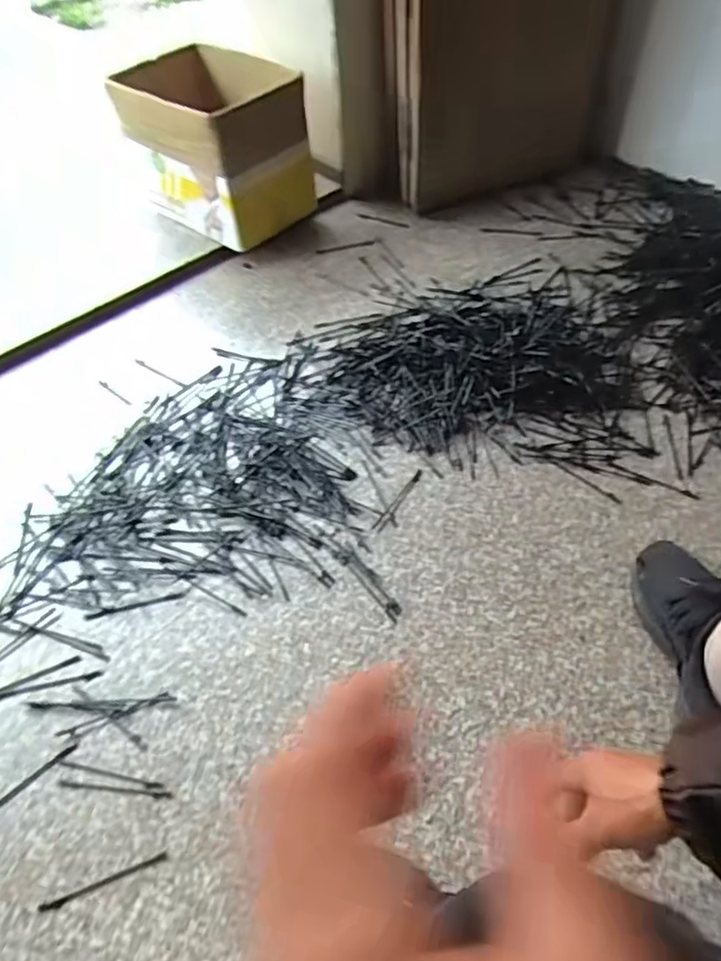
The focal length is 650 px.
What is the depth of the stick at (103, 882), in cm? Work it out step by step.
Endpoints: (38, 911), (167, 856)
Real size ≈ 12.9 cm
Apparent size = √((167 − 38)² + (911 − 856)²) = 140 px
Distance = focal length × real size / apparent size = 650 × 12.9 / 140 = 59.9 cm
